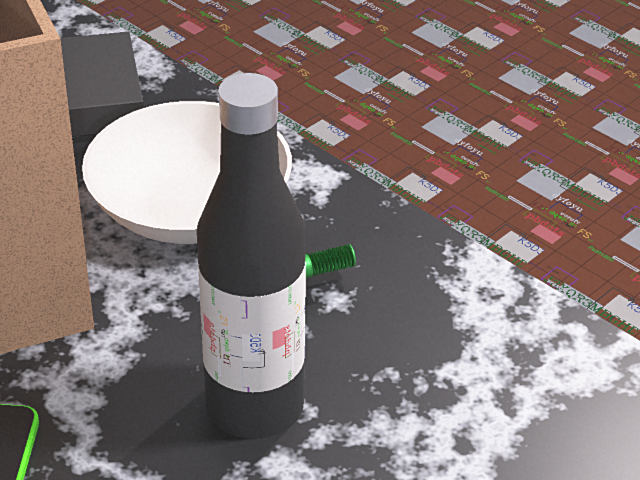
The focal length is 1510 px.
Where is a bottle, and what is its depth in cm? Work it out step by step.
Pixel: (251, 272)
Edges: (198, 256), (304, 256)
Apparent span = 304 - 198 = 106 px
Real span ≈ 5.8 cm
Distance from the camera = focal length * real span / apparent span = 1510 * 5.8 / 106 = 82.6 cm
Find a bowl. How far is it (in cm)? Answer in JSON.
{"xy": [161, 168], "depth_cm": 107.9}
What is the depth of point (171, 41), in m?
2.776
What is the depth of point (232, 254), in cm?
80.5
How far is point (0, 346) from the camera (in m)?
0.942
